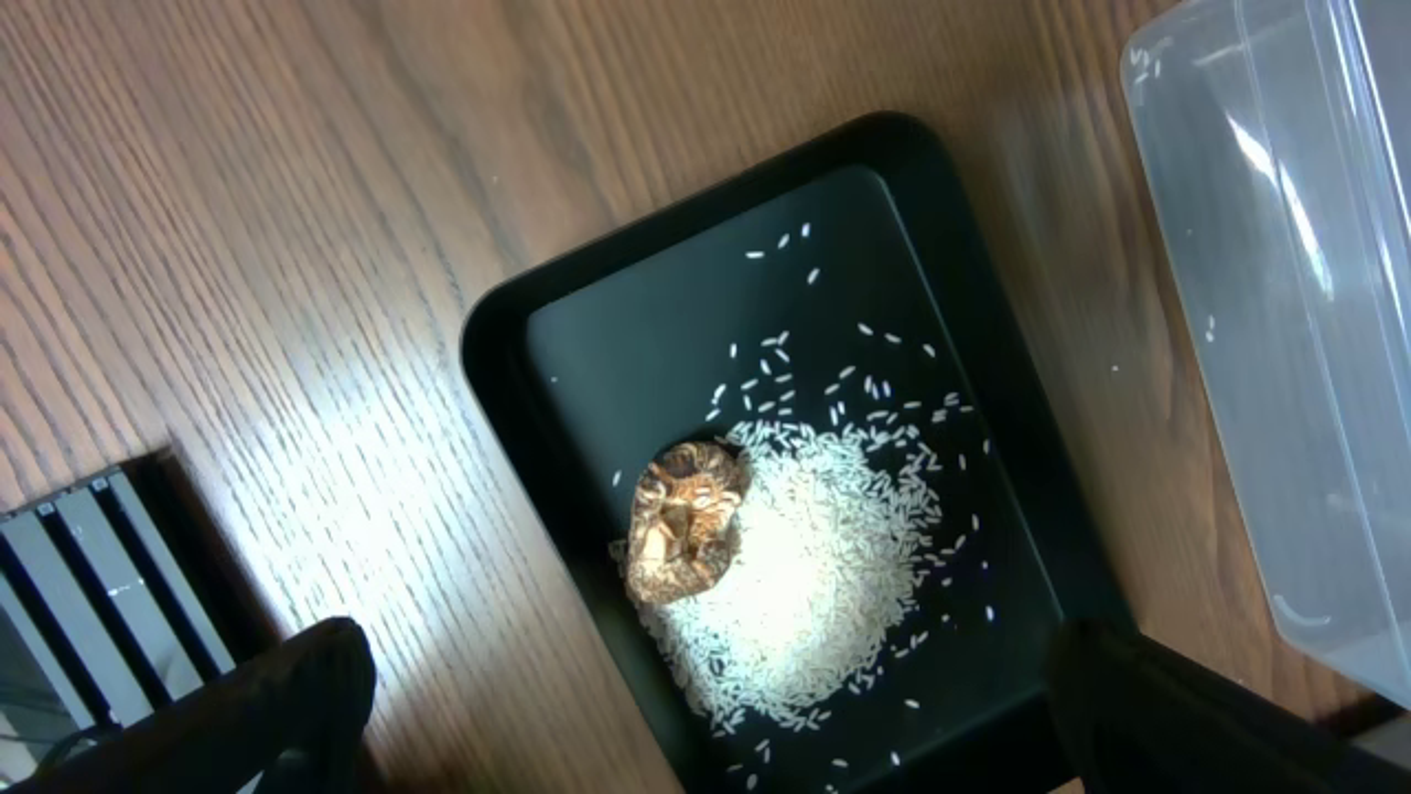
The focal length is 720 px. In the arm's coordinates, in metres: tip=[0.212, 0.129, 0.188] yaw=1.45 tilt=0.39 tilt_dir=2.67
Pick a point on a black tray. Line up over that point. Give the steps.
Black tray: pixel (596, 345)
Spot straight below the gripper: (639, 436)
Error right in the image ~ -0.017 m
Error up in the image ~ 0.037 m
Image right, in the arm's axes = (cos(yaw), sin(yaw)) = (cos(1.45), sin(1.45)) = (0.121, 0.993)
Image up, in the arm's axes = (-sin(yaw), cos(yaw)) = (-0.993, 0.121)
Move = error right * image right + error up * image up = -0.017 * (0.121, 0.993) + 0.037 * (-0.993, 0.121) = (-0.039, -0.012) m
Goal = tip + move = (0.212, 0.129) + (-0.039, -0.012) = (0.173, 0.117) m
Distance to move = sqrt((-0.039)**2 + (-0.012)**2) = 0.041 m
Lined up already (within 0.02 m)? 0.041 >= 0.02, so no
